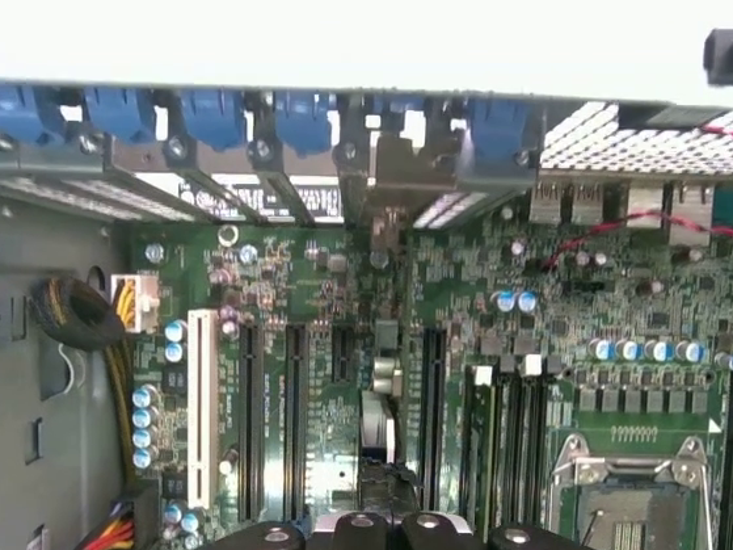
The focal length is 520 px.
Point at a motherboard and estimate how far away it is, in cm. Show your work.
Pixel: (547, 357)
Edges: (136, 358), (729, 395)
Apparent size = √((729 − 136)² + (395 − 358)²) = 594 px
True size ≈ 27.3 cm
Distance from the camera = focal length × true size / apparent size = 520 × 27.3 / 594 = 23.9 cm
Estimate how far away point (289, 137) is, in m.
0.11
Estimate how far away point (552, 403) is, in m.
0.24
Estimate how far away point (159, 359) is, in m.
0.23
